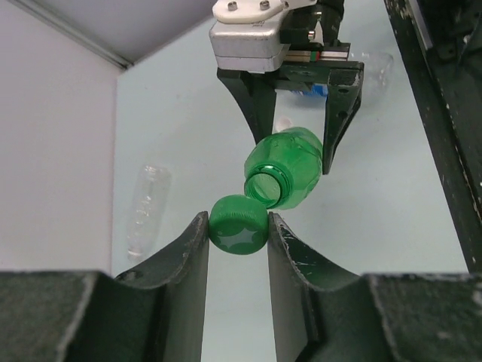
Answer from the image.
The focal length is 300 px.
[request] At what distance from the camera does the green bottle @ column 283, row 165 appear, in cm?
[reply] About 20.6 centimetres
[request] Compute the lateral displacement of the green bottle @ column 283, row 165 from the center of the fingertips. Give it in cm.
[reply] Right: 3.0 centimetres
[request] does the green cap fall within 3 centimetres of gripper tips
[reply] Yep
